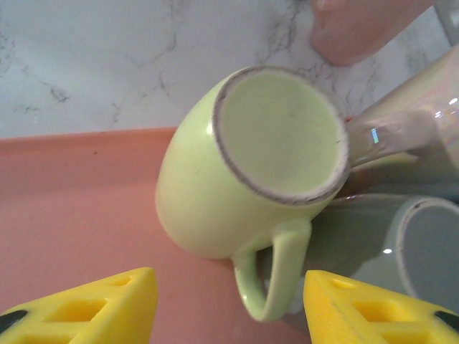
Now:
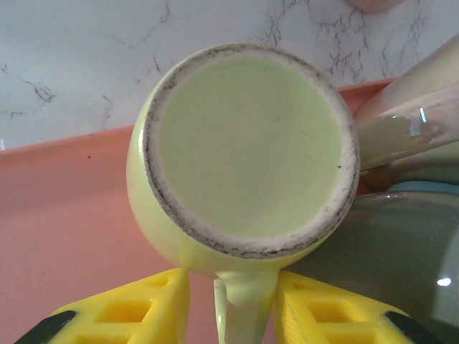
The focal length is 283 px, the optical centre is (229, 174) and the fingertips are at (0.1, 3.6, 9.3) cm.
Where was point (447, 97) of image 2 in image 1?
[390, 122]
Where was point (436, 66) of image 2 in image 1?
[384, 105]
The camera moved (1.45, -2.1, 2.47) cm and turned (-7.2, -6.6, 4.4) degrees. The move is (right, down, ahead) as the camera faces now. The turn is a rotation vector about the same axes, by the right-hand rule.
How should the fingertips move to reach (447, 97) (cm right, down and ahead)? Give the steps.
Same point in image 1: (390, 122)
Lens distortion: small
Corrected for the turn = (390, 122) rotated by (7.2, 6.6, -4.4) degrees = (437, 63)
Disparity in y = 63 - 97 = -34 px
Pixels from centre = 63 - 174 = -111 px
Depth = (focal length · move down - pixels from centre · move ahead) / disparity = (283 · (-2.1) - (-111) · 2.47) / (-34) = (-594.3 - (-274.17)) / (-34) = -320.13 / (-34) = 9.4 cm
Right of the camera ≈ 7.4 cm
Down from the camera ≈ -2.6 cm
From the fingertips = (right, down, depth) - fingertips = (7.4, -2.6, 9.4) - (0.1, 3.6, 9.3) = (7.3, -6.2, 0.1) cm
Would the fingertips close on that exact spot? no
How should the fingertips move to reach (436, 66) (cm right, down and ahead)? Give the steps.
Same point in image 1: (384, 105)
Lens distortion: small
Corrected for the turn = (384, 105) rotated by (7.2, 6.6, -4.4) degrees = (430, 44)
Disparity in y = 44 - 66 = -22 px
Pixels from centre = 44 - 174 = -130 px
Depth = (focal length · move down - pixels from centre · move ahead) / disparity = (283 · (-2.1) - (-130) · 2.47) / (-22) = (-594.3 - (-321.1)) / (-22) = -273.2 / (-22) = 12.4 cm
Right of the camera = (x - centre x) · depth / focal length = (436 - 229) · 12.4 / 283 = 9.1 cm
Down from the camera = (y - centre y) · depth / focal length = (66 - 174) · 12.4 / 283 = -4.7 cm
From the fingertips = (right, down, depth) - fingertips = (9.1, -4.7, 12.4) - (0.1, 3.6, 9.3) = (9.0, -8.3, 3.1) cm
Would the fingertips close on that exact spot? no
